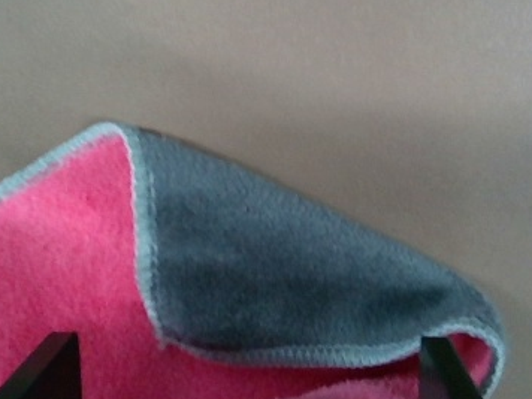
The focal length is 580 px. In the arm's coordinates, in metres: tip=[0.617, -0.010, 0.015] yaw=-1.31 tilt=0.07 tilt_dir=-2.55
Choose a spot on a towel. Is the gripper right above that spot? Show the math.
Towel: pixel (251, 325)
Spot straight below the gripper: (256, 335)
Gap right in the picture ≈ -0.001 m
Gap up in the picture ≈ 0.003 m
Picture right, in the arm's axes = (cos(yaw), sin(yaw)) = (cos(-1.31), sin(-1.31)) = (0.258, -0.966)
Picture up, in the arm's axes = (-sin(yaw), cos(yaw)) = (0.966, 0.258)
Move = gap right × picture right + gap up × picture up = -0.001 × (0.258, -0.966) + 0.003 × (0.966, 0.258) = (0.003, 0.002) m
Target = tip + move = (0.617, -0.010) + (0.003, 0.002) = (0.620, -0.008) m
Distance to move = √(0.003² + 0.002²) = 0.004 m
Lined up (within 0.02 m)? 0.004 < 0.02, so yes
